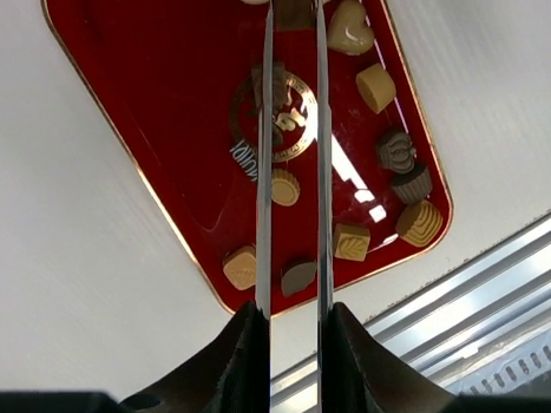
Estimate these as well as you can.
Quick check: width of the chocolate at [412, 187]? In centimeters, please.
Best guess: 2.2 centimeters.
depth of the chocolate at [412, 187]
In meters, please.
Approximately 0.290 meters.
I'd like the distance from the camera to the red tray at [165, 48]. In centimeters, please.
I'd say 26.5 centimeters.
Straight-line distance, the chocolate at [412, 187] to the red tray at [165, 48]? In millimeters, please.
About 167 millimeters.
